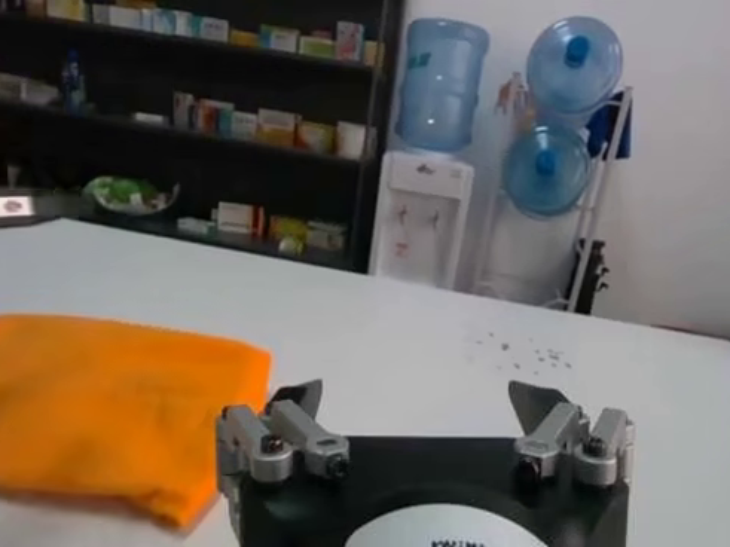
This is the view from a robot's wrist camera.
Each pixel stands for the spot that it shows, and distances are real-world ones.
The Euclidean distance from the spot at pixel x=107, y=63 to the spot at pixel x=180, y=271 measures 5.9 ft.
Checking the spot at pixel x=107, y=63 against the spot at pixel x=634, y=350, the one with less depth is the spot at pixel x=634, y=350.
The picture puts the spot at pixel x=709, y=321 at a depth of 6.3 ft.
